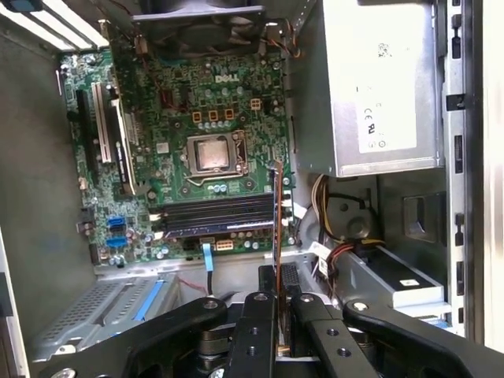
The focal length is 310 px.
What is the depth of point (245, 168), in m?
0.360
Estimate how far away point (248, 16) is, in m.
0.218
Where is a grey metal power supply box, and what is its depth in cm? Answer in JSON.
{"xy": [366, 76], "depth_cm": 21.8}
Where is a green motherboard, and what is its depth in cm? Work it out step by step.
Location: (205, 135)
Opposite edges: (75, 155), (287, 135)
Apparent size = √((287 − 75)² + (155 − 135)²) = 213 px
Physical size ≈ 24.5 cm
Distance = focal length × physical size ÷ apparent size = 310 × 24.5 ÷ 213 = 35.7 cm
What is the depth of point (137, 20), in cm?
20.7
